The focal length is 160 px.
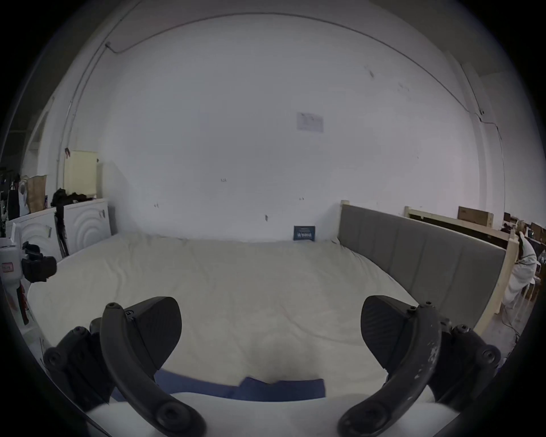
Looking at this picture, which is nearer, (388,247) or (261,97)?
(388,247)

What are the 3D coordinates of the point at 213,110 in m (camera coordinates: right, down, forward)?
(-0.481, -0.880, 1.064)

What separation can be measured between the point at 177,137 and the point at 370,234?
1556mm

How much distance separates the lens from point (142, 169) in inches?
43.31

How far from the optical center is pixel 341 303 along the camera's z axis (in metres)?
0.488

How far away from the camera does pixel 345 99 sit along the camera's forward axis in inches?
43.19

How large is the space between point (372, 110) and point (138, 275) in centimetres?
211.3

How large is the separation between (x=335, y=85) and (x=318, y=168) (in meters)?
0.843

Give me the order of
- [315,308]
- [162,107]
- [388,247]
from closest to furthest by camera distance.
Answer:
[315,308]
[388,247]
[162,107]

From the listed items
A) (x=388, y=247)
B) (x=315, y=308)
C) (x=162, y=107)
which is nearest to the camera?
(x=315, y=308)

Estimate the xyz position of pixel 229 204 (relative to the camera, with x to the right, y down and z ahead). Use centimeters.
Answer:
(-33.8, -11.0, 121.1)

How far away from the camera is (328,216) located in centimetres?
127.5

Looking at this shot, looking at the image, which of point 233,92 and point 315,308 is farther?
point 233,92

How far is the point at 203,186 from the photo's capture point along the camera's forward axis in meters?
1.173

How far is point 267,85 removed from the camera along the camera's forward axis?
104.7cm

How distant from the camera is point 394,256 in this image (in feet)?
1.854

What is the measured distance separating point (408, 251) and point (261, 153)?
111.0 centimetres

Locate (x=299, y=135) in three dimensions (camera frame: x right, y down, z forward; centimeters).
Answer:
(20.8, -65.4, 114.9)

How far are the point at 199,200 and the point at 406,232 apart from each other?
1328 mm

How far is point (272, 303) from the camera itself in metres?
0.510

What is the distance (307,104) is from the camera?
109.9 cm

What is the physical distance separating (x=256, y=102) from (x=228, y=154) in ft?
1.607

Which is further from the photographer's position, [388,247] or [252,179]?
[252,179]
